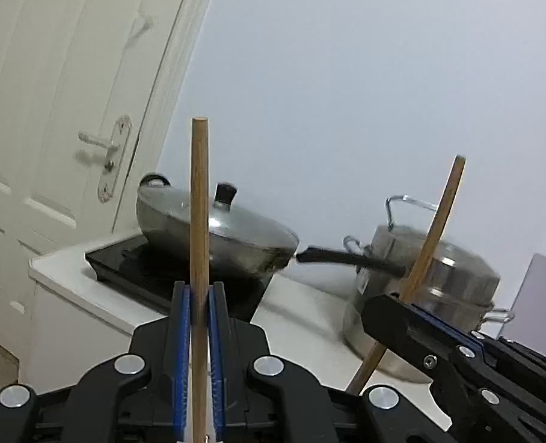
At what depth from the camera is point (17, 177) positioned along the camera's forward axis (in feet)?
3.400

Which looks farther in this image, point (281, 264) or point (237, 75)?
point (237, 75)

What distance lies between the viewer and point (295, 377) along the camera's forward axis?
78 mm

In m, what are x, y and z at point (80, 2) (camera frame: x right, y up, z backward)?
(-0.587, 0.712, -0.927)

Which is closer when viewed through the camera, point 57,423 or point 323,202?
point 57,423

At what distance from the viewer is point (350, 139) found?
897 mm

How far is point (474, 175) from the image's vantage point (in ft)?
2.846

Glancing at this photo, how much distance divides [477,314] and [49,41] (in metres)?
1.377

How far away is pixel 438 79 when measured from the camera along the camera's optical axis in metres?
0.849

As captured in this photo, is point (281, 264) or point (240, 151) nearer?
point (281, 264)

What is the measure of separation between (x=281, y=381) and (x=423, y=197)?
2.969ft

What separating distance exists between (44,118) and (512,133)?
4.571 feet

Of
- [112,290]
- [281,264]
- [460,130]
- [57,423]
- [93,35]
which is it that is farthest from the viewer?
[93,35]

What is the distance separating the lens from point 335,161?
0.909m

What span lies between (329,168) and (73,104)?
77.5 centimetres

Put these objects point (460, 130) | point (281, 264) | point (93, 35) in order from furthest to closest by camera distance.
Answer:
point (93, 35) → point (460, 130) → point (281, 264)

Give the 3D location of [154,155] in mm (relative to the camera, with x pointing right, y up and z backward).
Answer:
(-316, 178, -952)

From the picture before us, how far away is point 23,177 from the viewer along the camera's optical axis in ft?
3.390

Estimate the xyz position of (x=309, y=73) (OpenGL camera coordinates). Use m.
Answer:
(0.102, 0.368, -0.887)

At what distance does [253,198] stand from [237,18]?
481 mm

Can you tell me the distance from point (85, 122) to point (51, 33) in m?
0.370

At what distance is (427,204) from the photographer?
2.886 feet

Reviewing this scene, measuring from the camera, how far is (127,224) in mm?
989
